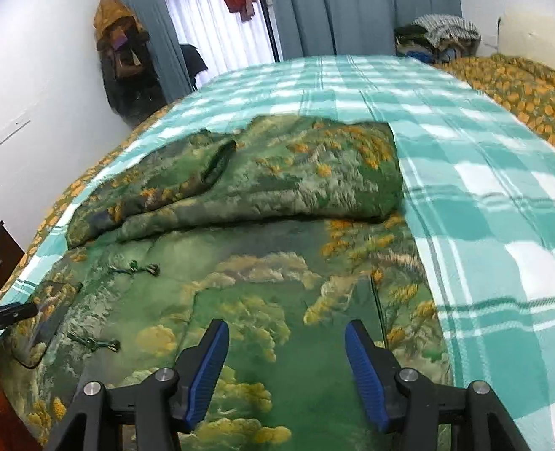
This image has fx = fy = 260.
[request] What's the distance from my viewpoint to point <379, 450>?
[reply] 8.8 cm
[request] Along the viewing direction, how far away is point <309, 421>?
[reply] 11.0 cm
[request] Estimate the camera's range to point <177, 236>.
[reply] 26.1 cm
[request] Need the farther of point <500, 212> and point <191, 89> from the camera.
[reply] Point <191, 89>
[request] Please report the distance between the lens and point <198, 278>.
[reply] 20.3 cm
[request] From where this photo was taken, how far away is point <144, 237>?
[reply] 28.9 cm
